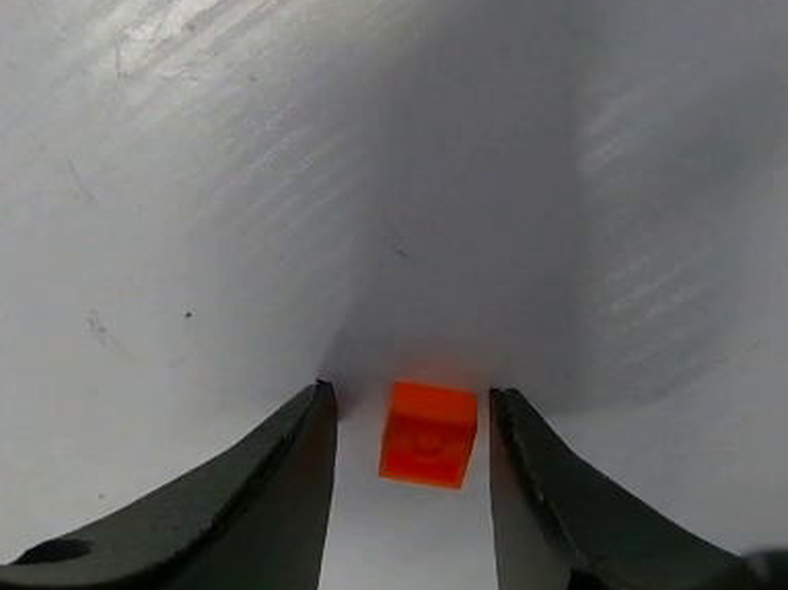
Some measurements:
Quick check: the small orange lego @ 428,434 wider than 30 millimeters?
no

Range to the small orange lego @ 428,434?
5.8 inches

